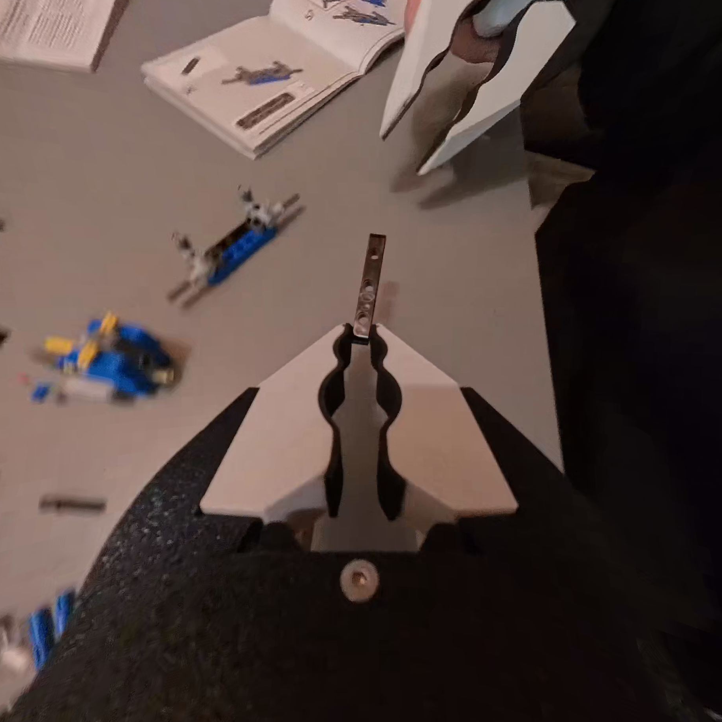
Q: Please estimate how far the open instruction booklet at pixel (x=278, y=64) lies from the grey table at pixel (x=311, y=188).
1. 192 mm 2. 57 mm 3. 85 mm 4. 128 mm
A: 4
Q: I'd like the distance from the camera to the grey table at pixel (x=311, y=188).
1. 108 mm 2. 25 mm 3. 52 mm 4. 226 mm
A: 4
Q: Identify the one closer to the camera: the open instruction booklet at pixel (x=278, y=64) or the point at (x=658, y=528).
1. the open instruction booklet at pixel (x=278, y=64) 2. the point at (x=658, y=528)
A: 2
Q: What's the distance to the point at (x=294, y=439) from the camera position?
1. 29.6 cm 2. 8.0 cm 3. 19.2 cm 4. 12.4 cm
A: 2
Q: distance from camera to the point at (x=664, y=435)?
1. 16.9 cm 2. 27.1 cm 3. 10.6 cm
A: 1
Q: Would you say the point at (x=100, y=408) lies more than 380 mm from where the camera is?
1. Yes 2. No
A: 2
